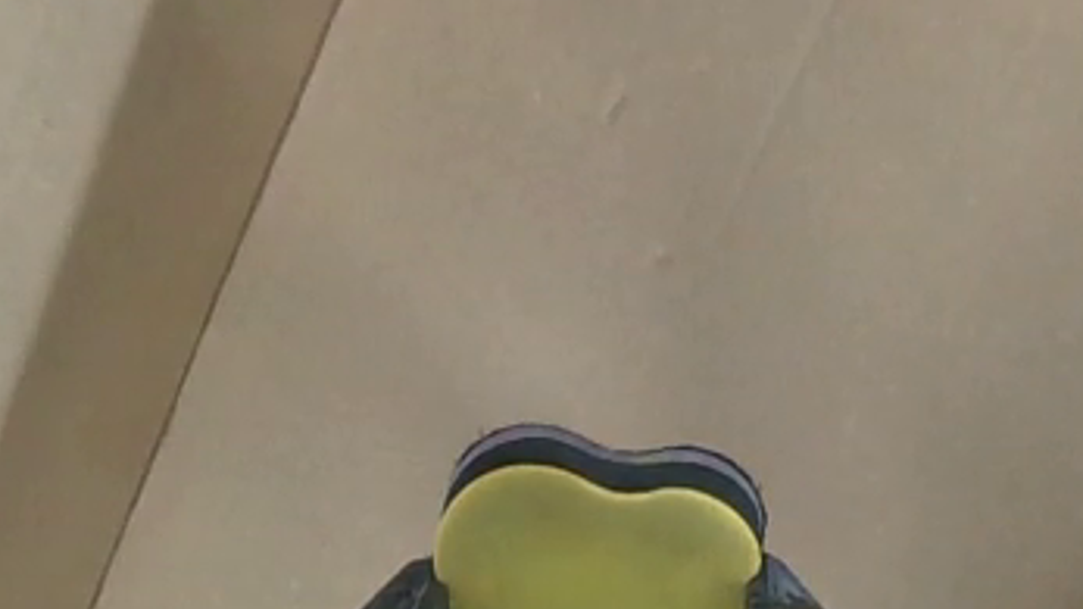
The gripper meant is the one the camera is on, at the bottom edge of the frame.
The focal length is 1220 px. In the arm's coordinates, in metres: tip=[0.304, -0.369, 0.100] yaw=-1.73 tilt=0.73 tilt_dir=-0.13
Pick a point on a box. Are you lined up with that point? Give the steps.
Box: pixel (987, 104)
Spot straight below the gripper: (598, 584)
Error right in the picture ≈ 0.065 m
Error up in the picture ≈ 0.065 m
Picture right, in the arm's axes = (cos(yaw), sin(yaw)) = (cos(-1.73), sin(-1.73)) = (-0.159, -0.987)
Picture up, in the arm's axes = (-sin(yaw), cos(yaw)) = (0.987, -0.159)
Move = error right × picture right + error up × picture up = 0.065 × (-0.159, -0.987) + 0.065 × (0.987, -0.159) = (0.054, -0.074) m
Target = tip + move = (0.304, -0.369) + (0.054, -0.074) = (0.358, -0.443) m
Distance to move = √(0.054² + (-0.074)²) = 0.092 m
Lined up (within 0.02 m)? 0.092 ≥ 0.02, so no
